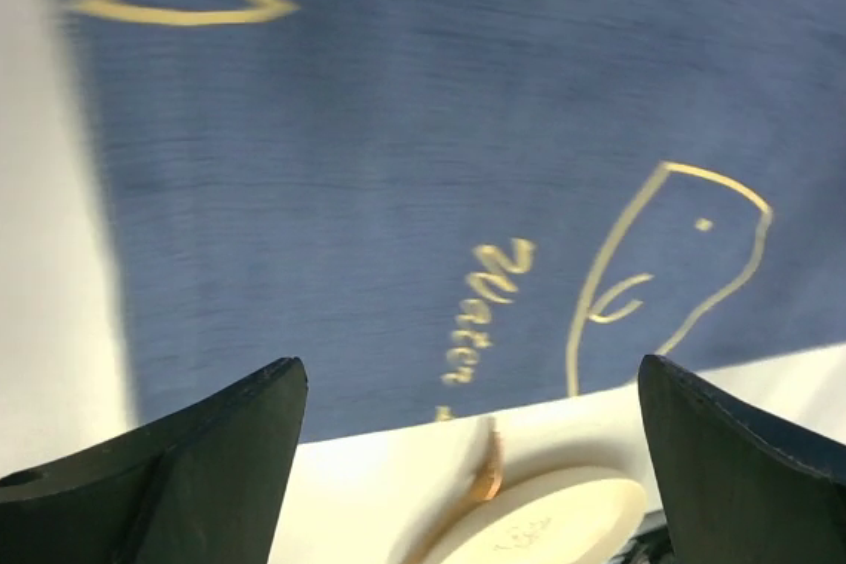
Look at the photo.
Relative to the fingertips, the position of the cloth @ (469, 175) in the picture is higher.
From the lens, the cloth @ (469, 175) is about 22.1 centimetres away.
